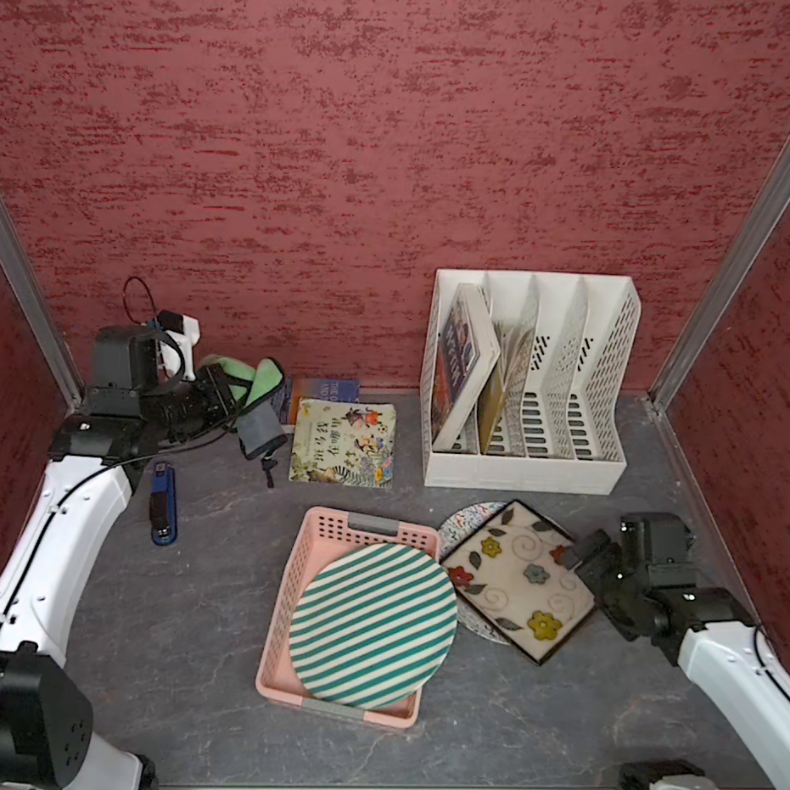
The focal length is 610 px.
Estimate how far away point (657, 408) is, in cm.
127.0
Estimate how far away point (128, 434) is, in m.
0.562
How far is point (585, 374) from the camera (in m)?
1.200
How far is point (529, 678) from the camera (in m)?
0.883
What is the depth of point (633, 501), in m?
1.081
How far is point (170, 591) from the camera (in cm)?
96.2
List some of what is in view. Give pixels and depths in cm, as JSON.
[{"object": "white spined book", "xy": [469, 352], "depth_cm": 95.5}, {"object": "white file organiser", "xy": [527, 381], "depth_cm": 105.3}, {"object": "yellow cover comic book", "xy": [505, 385], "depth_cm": 92.0}, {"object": "floral cover book", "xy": [337, 442], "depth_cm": 112.9}]
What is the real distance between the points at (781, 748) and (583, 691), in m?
0.412
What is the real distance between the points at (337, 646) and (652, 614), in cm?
42.6
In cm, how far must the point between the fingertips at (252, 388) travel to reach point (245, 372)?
2.2
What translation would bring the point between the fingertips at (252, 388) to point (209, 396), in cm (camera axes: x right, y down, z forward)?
-3.5, 1.9, -9.4
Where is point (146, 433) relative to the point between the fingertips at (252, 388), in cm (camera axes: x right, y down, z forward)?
-7.3, 6.3, -20.1
